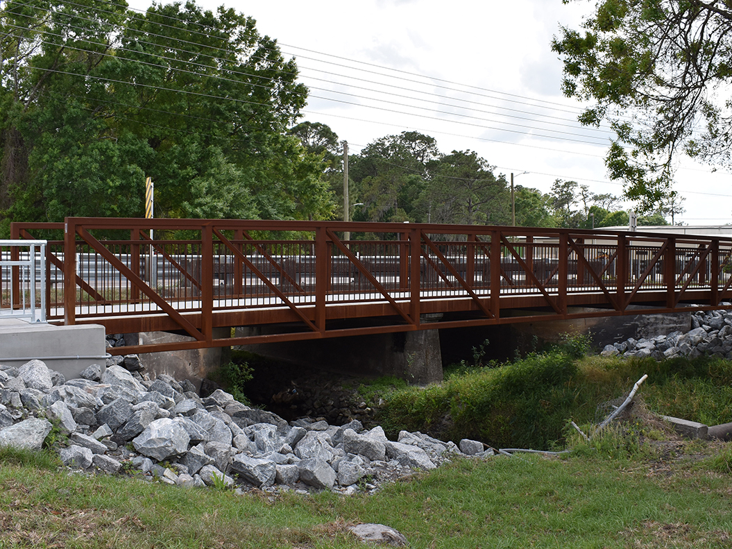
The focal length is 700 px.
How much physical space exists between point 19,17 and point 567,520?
34.4 m

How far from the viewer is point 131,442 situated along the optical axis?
8.39m

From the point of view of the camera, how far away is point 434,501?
8.47 metres

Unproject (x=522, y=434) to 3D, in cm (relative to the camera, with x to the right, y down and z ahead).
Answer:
(335, 341, 1484)

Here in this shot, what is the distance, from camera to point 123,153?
31.4 meters

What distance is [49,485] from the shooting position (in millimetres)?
6107

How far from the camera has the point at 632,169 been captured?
49.5 ft

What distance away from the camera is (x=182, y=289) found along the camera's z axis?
1293 centimetres

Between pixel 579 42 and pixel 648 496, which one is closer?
pixel 648 496

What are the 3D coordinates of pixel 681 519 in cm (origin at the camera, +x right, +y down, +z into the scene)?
(333, 259, 724)

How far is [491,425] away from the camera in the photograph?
1543cm

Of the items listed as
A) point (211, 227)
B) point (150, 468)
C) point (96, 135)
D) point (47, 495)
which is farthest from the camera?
point (96, 135)

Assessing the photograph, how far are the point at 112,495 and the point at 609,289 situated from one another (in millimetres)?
14138

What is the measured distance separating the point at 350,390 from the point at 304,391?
5.60ft

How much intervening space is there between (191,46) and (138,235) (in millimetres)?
22447

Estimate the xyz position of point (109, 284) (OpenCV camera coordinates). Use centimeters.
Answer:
(-527, 22, 1482)

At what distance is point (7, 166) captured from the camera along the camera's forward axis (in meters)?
35.2

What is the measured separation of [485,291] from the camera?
15.5 m

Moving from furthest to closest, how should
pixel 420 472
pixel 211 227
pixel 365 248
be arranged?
pixel 365 248
pixel 211 227
pixel 420 472

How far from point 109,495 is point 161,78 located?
2934 centimetres

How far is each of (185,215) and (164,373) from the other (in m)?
18.9

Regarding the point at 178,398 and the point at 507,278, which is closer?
the point at 178,398

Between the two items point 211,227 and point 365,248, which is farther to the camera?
point 365,248
